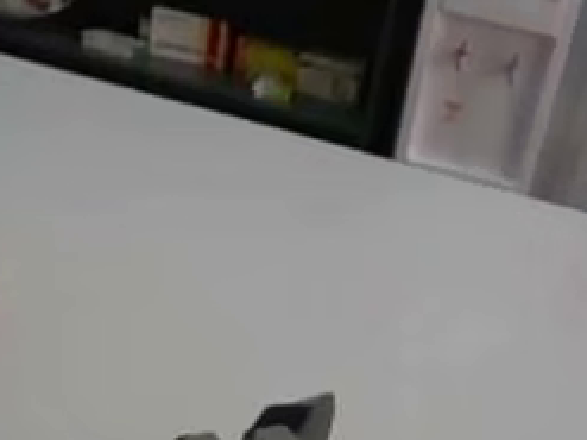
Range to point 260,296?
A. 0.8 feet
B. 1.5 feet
B
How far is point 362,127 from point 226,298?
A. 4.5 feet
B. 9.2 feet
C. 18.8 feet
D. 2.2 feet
A
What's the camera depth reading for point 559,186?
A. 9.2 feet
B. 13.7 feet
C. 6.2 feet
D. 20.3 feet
C
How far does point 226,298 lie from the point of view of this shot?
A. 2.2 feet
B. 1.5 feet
B
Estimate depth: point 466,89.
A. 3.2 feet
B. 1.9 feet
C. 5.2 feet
C
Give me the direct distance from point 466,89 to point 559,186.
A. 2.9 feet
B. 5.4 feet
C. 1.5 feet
C
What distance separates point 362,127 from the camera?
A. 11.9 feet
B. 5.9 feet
B
